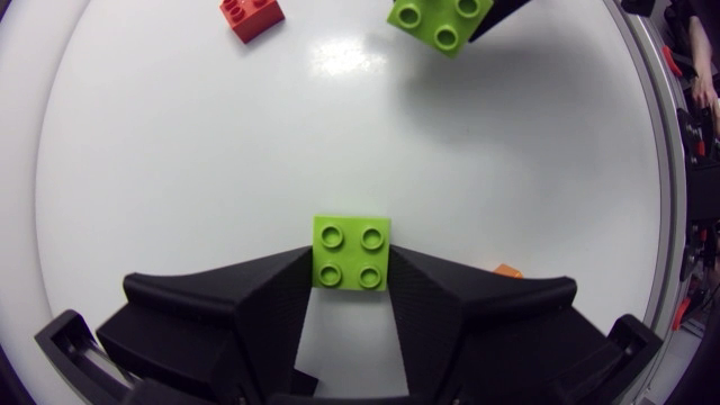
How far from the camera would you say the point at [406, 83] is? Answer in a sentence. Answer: The depth is 12.3 cm.
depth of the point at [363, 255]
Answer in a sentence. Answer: I'd say 10.3 cm.
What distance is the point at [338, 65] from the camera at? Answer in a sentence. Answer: It's about 12.8 cm away.
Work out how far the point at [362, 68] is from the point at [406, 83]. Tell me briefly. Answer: Around 2.5 cm, point to point.
